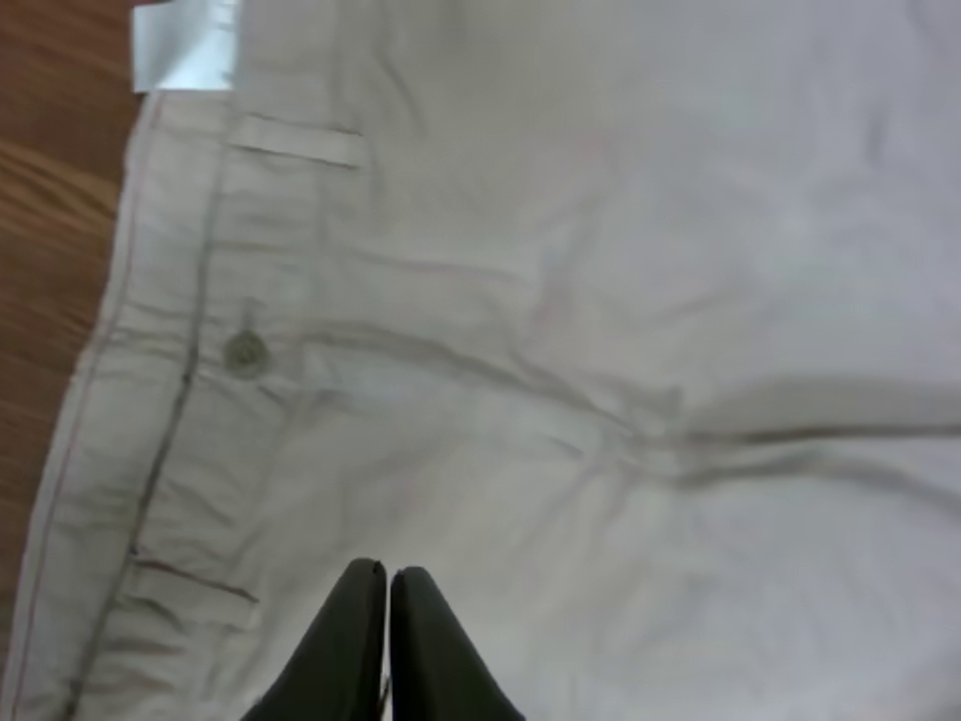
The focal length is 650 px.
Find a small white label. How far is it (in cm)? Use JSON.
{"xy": [185, 41], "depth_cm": 26.2}
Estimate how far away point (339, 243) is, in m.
0.277
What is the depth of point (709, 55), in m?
0.298
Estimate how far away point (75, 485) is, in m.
0.265
